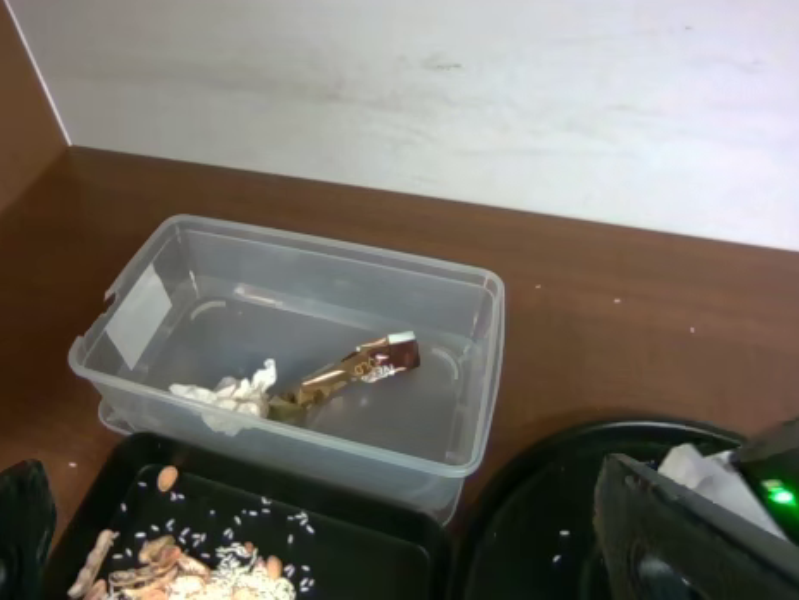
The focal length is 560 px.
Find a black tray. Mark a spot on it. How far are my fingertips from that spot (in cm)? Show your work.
Where the fingertips would meet: at (322, 489), depth ≈ 9.5 cm
Black tray: at (374, 556), depth ≈ 41.6 cm
Forward = object depth − fingertip depth = 41.6 − 9.5 = 32.1 cm
Right of the fingertips ≈ 3.5 cm
Down from the fingertips ≈ 16.4 cm
Total distance = √(forward² + right² + down²) = √(32.1² + 3.5² + 16.4²) = 36.2 cm
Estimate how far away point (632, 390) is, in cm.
50.5
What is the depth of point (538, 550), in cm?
41.4
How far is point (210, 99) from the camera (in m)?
0.683
